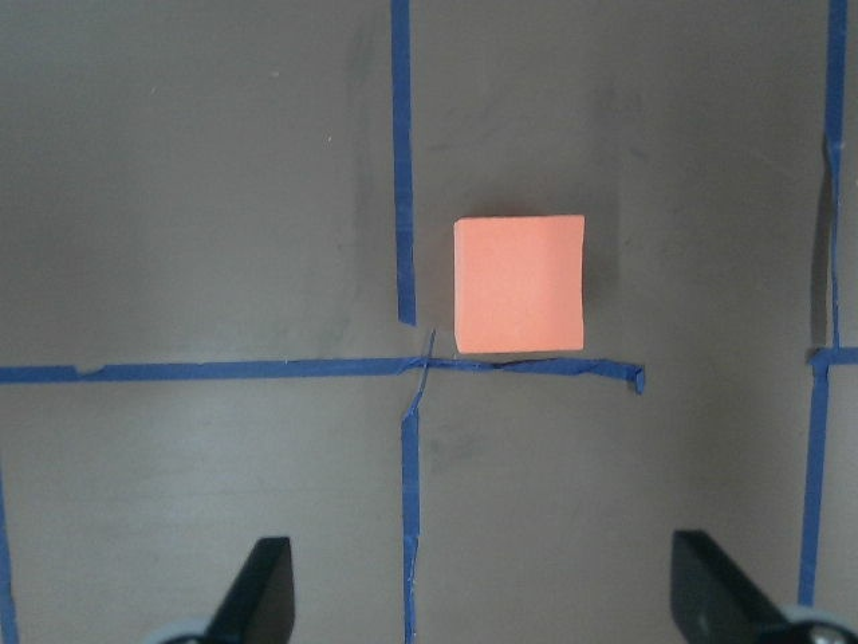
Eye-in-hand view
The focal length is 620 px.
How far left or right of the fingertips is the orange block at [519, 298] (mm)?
right 28
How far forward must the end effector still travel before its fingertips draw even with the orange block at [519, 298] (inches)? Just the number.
5.3
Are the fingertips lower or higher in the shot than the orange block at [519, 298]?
lower
